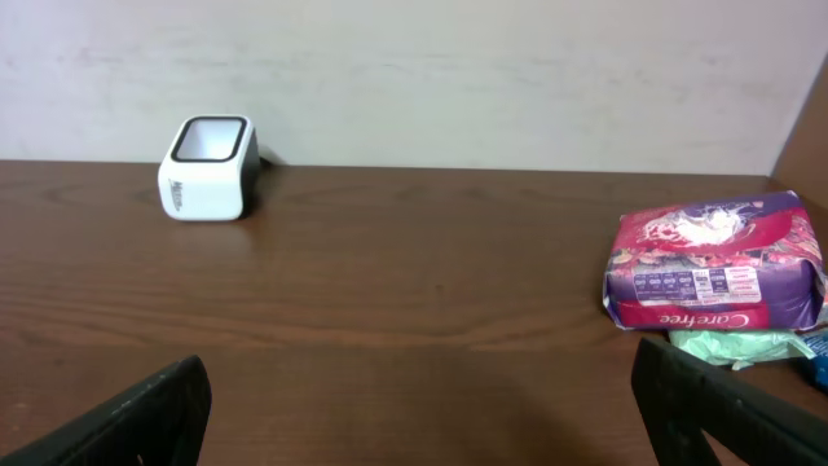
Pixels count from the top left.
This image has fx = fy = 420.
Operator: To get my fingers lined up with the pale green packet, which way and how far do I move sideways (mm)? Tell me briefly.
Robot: Looks like 234 mm right.
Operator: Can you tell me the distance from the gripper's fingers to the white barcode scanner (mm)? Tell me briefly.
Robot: Estimated at 411 mm.
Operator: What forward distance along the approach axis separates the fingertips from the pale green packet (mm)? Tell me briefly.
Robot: 164 mm from the fingertips.
